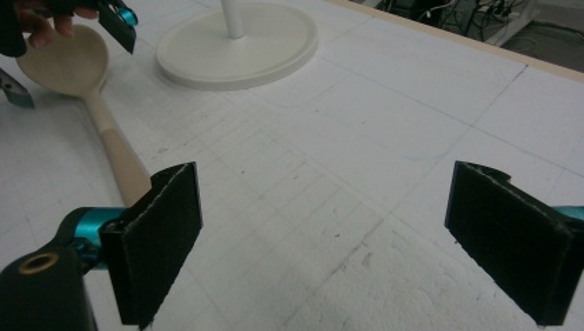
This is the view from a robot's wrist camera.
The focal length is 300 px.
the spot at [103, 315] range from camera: 18 centimetres.
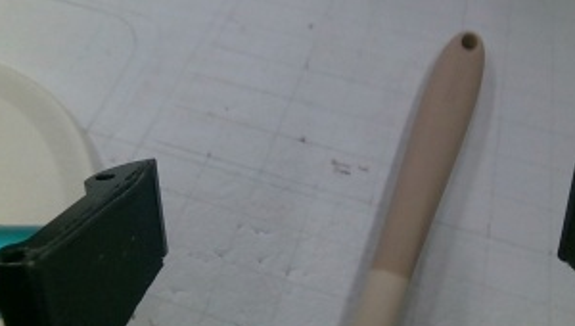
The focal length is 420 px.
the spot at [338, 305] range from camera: 15 centimetres.
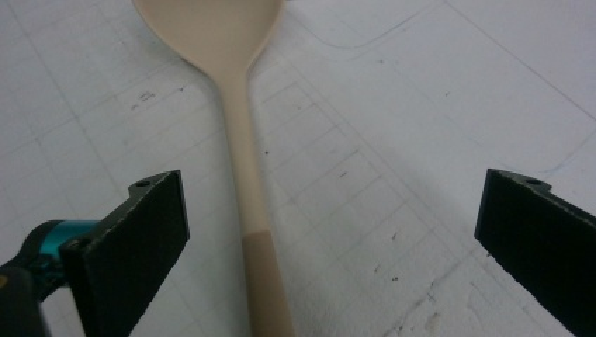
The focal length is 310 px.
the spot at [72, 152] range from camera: 17 centimetres.
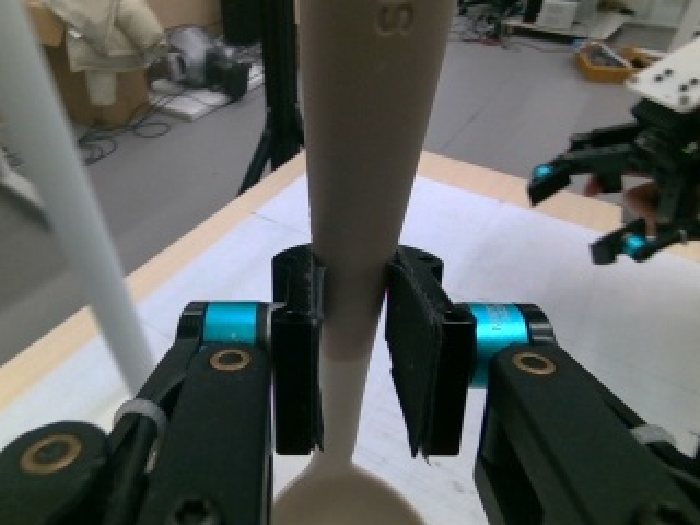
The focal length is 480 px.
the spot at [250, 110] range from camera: 226 centimetres.
